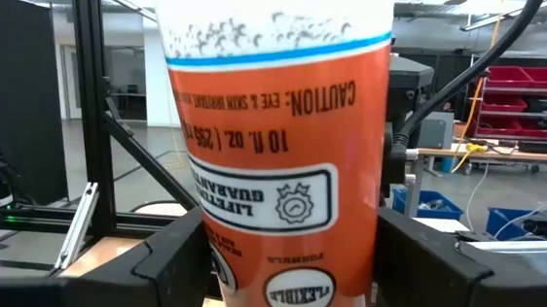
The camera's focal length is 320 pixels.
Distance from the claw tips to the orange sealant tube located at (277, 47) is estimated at 66 mm.
